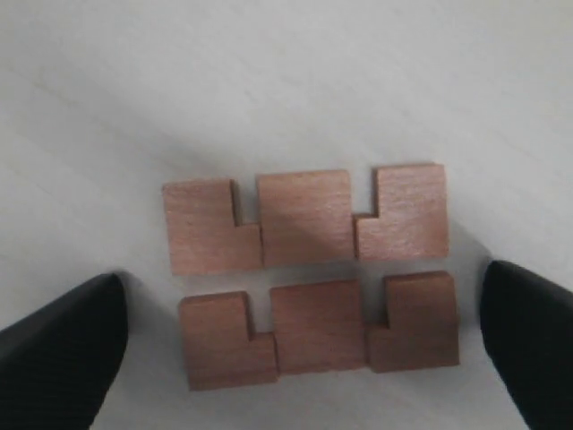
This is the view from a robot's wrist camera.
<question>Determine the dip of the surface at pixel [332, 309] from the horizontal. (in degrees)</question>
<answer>3 degrees</answer>
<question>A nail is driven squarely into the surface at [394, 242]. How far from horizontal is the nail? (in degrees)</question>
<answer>89 degrees</answer>
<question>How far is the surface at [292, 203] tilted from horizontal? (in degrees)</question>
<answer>1 degree</answer>
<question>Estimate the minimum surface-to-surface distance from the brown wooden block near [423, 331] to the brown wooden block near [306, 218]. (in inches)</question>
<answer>0.4 inches</answer>
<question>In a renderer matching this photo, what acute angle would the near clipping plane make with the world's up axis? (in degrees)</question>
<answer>81 degrees</answer>
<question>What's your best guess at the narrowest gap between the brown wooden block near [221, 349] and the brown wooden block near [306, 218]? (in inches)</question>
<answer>0.4 inches</answer>
